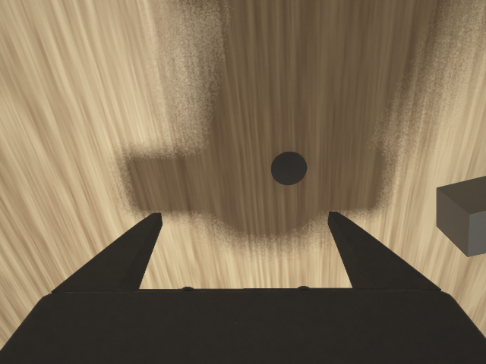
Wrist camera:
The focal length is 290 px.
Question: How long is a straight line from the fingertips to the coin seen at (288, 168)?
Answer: 4.2 cm

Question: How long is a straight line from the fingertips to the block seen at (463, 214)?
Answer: 11.6 cm

